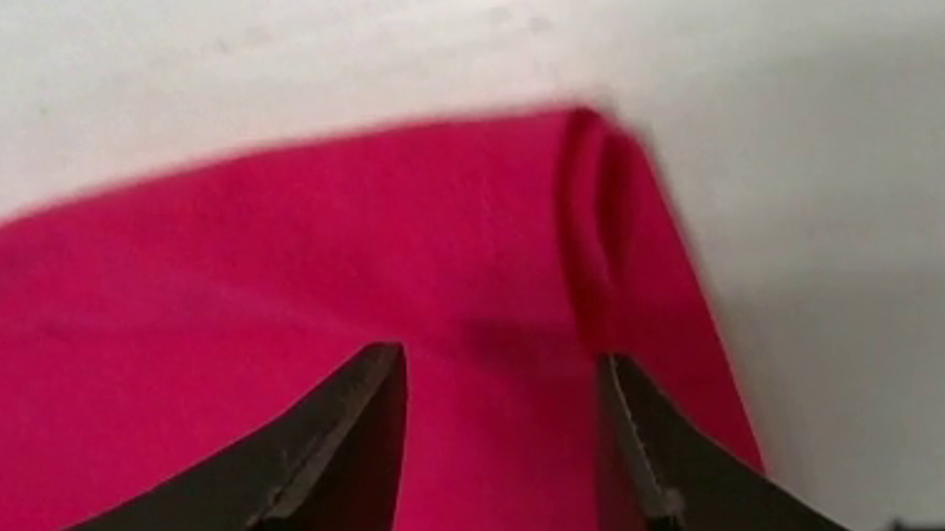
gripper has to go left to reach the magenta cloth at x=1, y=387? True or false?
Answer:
true
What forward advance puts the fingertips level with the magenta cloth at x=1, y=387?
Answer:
37mm
